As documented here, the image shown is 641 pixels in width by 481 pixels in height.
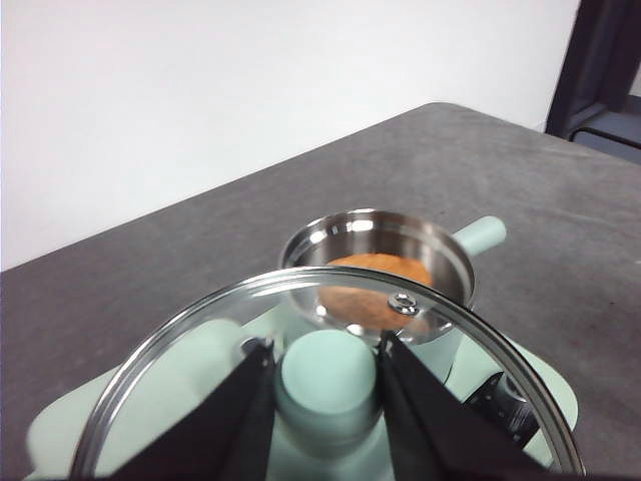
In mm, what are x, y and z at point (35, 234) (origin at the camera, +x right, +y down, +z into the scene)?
(-371, -8, 580)

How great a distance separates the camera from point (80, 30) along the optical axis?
514mm

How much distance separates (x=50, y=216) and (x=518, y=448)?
2.105ft

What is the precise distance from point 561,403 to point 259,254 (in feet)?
1.241

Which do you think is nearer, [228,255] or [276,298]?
[276,298]

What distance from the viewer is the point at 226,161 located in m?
0.730

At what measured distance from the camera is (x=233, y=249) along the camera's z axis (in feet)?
1.989

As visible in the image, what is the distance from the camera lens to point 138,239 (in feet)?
2.035

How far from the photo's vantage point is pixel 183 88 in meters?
0.626

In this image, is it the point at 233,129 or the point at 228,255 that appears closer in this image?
the point at 228,255

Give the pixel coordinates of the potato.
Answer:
[394,266]

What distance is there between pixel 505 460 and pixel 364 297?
0.462 ft

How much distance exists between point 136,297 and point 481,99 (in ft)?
3.241

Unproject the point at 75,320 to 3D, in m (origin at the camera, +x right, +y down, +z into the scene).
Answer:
(-0.278, 0.087, 0.505)

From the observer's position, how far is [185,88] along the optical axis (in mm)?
628

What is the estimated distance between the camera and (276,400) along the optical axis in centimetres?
10.6

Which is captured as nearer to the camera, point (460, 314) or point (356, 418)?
point (356, 418)

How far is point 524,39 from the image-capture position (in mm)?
1190
